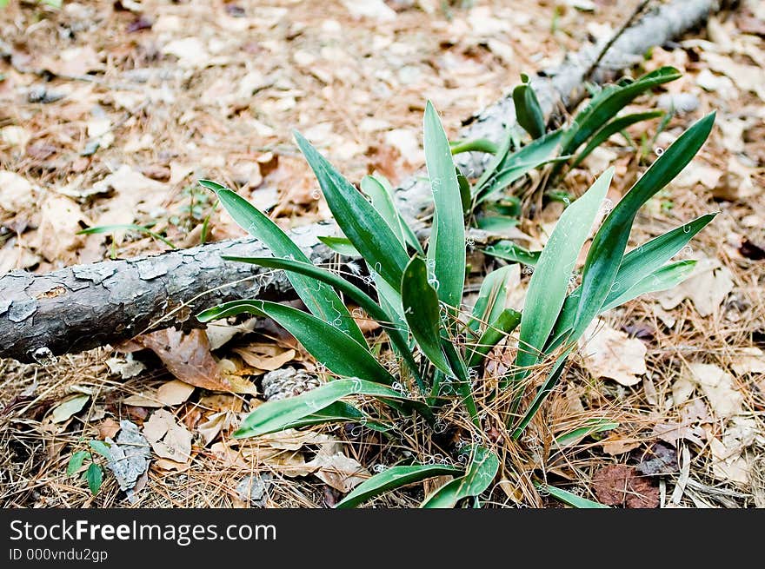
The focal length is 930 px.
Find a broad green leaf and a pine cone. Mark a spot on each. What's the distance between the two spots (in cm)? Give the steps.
Broad green leaf: pixel (623, 222), depth: about 73.0 cm
Pine cone: pixel (288, 383), depth: about 90.2 cm
Difference in the image plane: about 31.6 cm
Depth difference = 90.2 - 73.0 = 17.2 cm
Distance = sqrt(difference in the image plane^2 + depth difference^2) = sqrt(31.6^2 + 17.2^2) = 36.0 cm
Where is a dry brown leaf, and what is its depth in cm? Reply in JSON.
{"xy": [193, 360], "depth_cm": 92.1}
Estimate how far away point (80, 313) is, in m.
0.852
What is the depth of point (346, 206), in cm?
76.3
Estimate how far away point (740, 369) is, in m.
0.946
